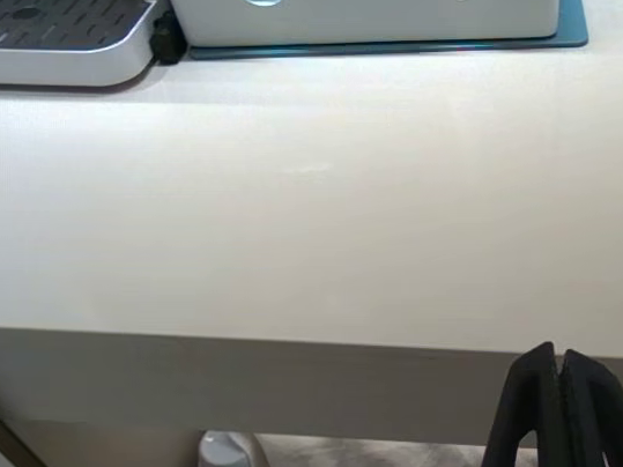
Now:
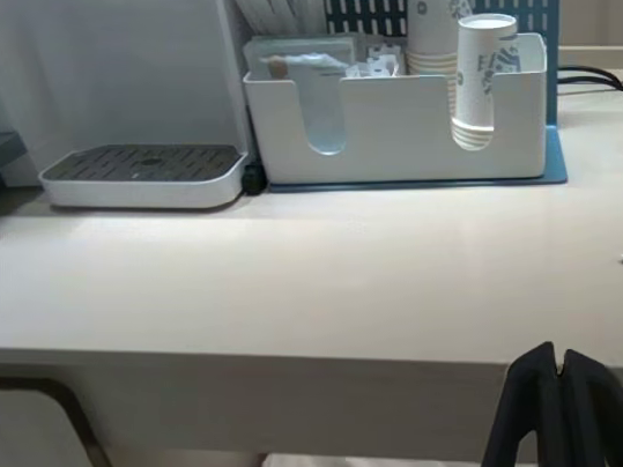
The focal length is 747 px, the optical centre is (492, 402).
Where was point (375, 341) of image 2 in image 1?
[331, 312]
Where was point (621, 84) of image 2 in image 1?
out of view
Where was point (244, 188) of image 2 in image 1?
[155, 55]
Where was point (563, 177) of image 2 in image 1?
[582, 37]
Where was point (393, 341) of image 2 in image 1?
[356, 312]
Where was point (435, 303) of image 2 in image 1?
[412, 246]
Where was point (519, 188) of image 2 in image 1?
[524, 54]
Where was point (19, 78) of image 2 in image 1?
out of view
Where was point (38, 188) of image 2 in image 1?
out of view
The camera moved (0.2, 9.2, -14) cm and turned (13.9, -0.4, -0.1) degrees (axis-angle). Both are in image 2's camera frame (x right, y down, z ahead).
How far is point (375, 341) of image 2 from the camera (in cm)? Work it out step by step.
Same point in image 1: (331, 312)
Lens distortion: small
Without the rotation = (331, 312) rotated by (-13.9, 0.4, 0.1) degrees = (336, 494)
Parallax in y = 494 - 341 = 153 px
Pixels from centre = 494 - 402 = 92 px
Depth = (focal length × move down - pixels from centre × move ahead) / parallax = (747 × 9.2 - 92 × (-14)) / 153 = (6872.4 - (-1288)) / 153 = 8160.4 / 153 = 53.3 cm
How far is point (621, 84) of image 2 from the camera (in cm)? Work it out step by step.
Same point in image 1: out of view, so can't triangulate
Depth ≈ 95.6 cm
